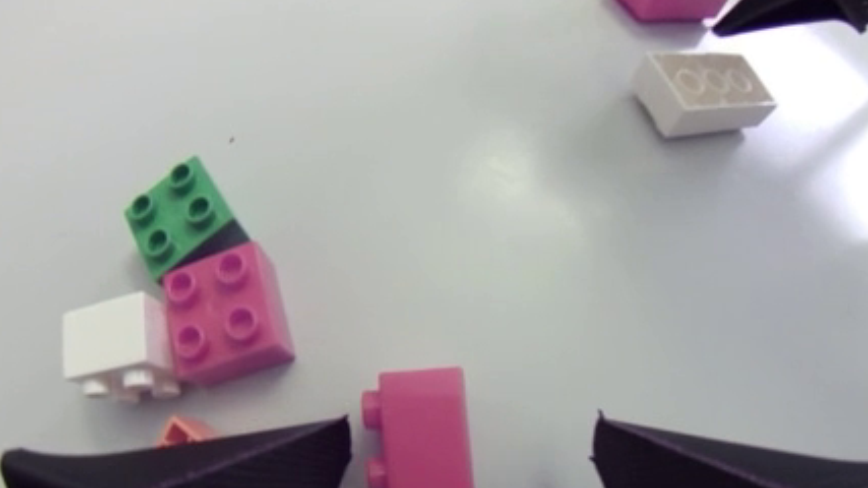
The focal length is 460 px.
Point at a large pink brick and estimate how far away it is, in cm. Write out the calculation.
Pixel: (415, 405)
Endpoints: (383, 443), (468, 435)
Apparent span = √((468 − 383)² + (443 − 435)²) = 85 px
True span ≈ 1.9 cm
Depth = focal length × true span ÷ apparent span = 460 × 1.9 ÷ 85 = 10.3 cm
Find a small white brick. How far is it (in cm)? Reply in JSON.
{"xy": [116, 362], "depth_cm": 9.3}
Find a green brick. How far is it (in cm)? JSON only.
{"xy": [186, 228], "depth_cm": 11.8}
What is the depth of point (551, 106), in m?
0.167
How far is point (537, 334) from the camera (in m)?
0.140
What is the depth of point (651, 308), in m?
0.147
